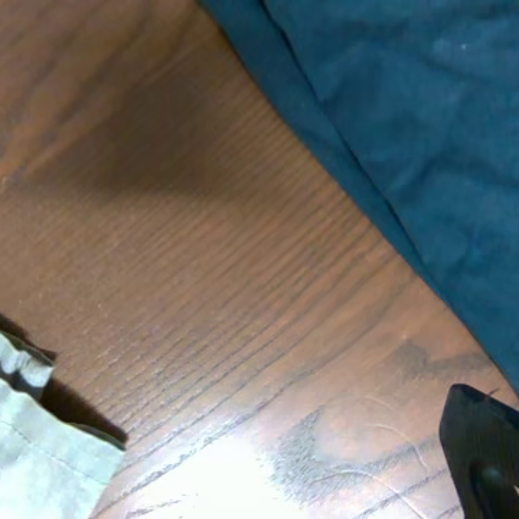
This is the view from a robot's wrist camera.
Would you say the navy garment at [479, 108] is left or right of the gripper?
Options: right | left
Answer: right
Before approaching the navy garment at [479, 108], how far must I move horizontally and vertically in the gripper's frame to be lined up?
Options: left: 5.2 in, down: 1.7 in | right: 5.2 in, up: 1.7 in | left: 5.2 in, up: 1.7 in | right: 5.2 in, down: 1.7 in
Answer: right: 5.2 in, up: 1.7 in
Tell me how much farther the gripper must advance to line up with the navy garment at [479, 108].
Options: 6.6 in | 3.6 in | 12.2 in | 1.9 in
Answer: 6.6 in
